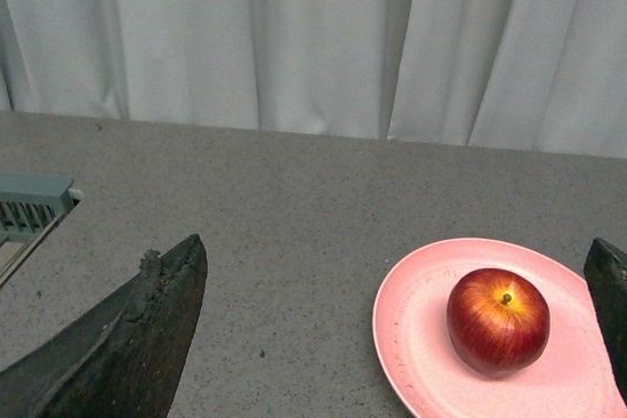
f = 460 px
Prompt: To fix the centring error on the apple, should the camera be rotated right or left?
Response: Right

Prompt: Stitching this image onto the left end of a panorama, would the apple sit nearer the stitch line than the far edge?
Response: Yes

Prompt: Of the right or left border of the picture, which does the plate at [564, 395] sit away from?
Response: Left

